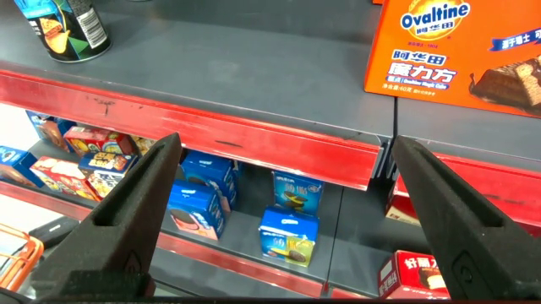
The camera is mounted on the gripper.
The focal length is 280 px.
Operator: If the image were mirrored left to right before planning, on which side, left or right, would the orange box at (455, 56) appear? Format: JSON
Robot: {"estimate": "left"}
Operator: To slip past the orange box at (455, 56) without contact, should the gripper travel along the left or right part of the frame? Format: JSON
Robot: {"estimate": "left"}
